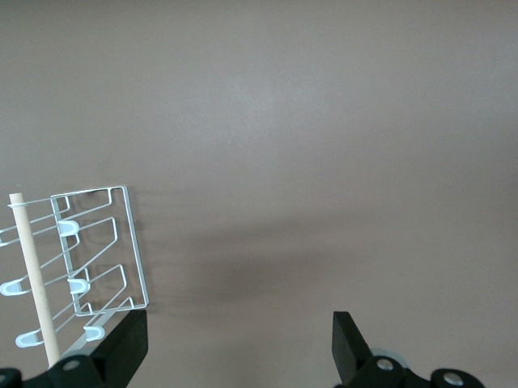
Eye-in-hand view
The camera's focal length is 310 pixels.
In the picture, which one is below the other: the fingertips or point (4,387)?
point (4,387)
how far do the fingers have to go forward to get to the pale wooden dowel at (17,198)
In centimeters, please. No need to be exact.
20
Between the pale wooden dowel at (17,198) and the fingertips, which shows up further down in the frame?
the fingertips
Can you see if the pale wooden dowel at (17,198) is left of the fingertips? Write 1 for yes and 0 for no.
1
